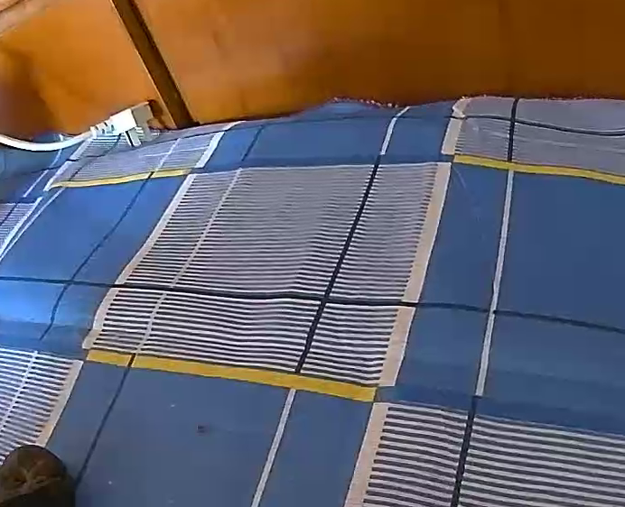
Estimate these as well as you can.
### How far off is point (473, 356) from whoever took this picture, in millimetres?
219 mm

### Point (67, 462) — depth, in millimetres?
240 mm

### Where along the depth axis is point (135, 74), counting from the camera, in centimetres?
44.6 cm

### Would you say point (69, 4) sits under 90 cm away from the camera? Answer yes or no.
yes

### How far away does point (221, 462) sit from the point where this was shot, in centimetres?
21.6 cm

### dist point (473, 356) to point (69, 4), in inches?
16.6 in

